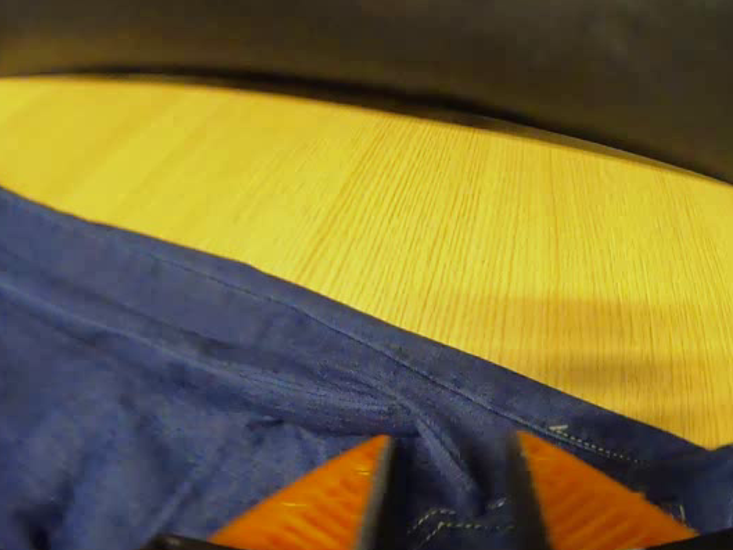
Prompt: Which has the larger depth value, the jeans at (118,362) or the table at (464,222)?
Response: The table.

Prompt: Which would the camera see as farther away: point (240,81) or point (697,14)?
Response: Point (240,81).

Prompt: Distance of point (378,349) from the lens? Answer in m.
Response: 0.186 metres.

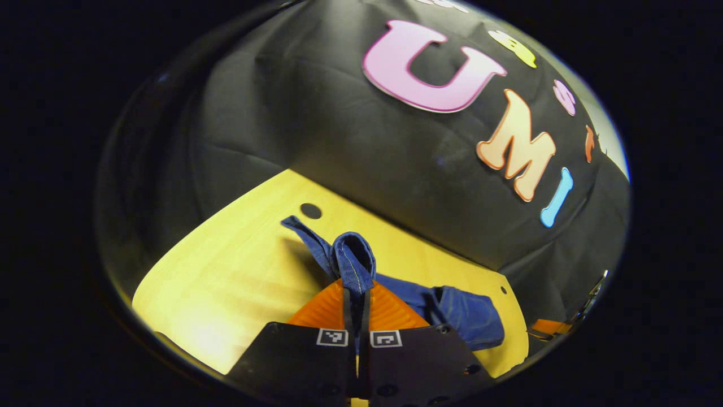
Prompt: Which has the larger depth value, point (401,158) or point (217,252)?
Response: Point (401,158).

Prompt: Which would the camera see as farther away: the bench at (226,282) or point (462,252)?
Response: Point (462,252).

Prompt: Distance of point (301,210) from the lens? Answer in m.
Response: 0.398 metres.

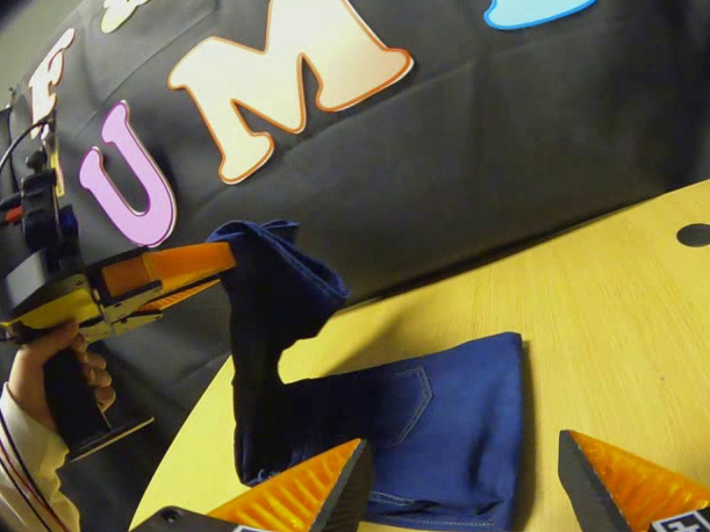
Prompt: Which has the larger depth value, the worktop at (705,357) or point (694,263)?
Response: Point (694,263).

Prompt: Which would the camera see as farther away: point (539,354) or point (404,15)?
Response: Point (404,15).

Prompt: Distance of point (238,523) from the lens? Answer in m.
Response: 0.082 metres.

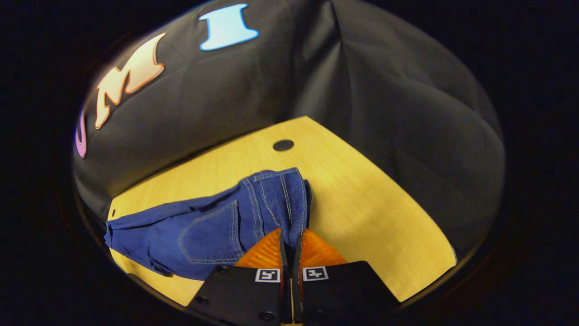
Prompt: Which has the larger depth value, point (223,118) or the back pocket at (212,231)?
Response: Point (223,118).

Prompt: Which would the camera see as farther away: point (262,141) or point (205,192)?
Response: Point (262,141).

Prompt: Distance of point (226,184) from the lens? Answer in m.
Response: 0.293 metres.

